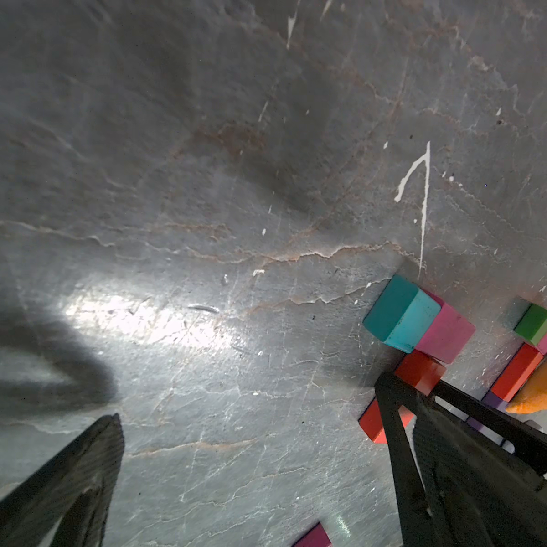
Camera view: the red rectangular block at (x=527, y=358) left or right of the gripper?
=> right
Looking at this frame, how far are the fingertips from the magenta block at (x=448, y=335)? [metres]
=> 0.131 metres
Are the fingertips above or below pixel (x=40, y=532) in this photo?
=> above
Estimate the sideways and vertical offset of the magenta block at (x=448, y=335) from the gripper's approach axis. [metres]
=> 0.103 metres right, 0.026 metres down
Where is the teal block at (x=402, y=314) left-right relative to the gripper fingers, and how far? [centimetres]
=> 6.2 centimetres right
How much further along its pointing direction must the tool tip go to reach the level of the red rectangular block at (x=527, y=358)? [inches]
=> 7.0 inches
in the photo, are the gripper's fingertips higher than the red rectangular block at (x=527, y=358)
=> no
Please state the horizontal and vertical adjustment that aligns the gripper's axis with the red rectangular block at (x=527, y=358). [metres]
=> 0.268 metres right, 0.138 metres down
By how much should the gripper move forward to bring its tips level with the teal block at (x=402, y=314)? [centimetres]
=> 5.4 centimetres
